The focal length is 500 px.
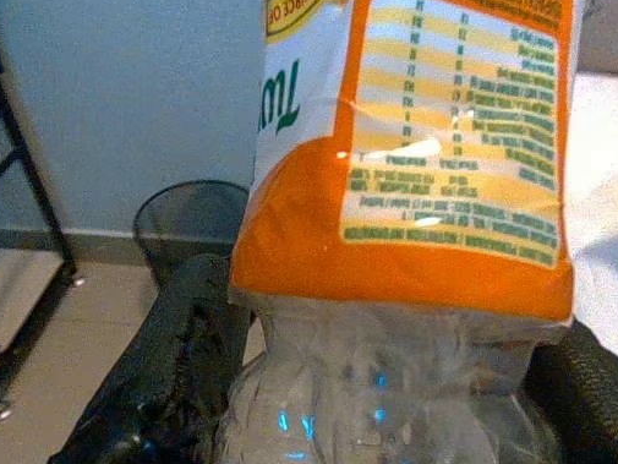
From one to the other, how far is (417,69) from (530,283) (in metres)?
0.030

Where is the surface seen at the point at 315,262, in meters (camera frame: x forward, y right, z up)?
(0.059, 0.001, -0.004)

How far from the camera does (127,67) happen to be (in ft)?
2.905

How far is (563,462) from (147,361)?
57 millimetres

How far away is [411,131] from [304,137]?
0.014 m

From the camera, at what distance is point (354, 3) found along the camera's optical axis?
66mm

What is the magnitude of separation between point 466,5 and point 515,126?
17 mm

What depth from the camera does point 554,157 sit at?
0.065 m

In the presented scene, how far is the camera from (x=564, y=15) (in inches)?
2.72

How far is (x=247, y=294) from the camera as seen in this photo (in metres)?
0.066

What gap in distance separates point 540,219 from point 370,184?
0.87 inches

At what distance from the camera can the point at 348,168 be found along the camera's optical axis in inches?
2.39

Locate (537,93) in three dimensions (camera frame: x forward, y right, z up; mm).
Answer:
(66, 31, 19)

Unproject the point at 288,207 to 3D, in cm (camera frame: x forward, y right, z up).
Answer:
(6.3, -0.3, 0.3)

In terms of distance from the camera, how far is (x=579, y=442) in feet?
0.203

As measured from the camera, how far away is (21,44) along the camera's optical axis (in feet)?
2.885

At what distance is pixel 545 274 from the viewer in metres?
0.059

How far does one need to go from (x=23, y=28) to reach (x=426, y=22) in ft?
3.283
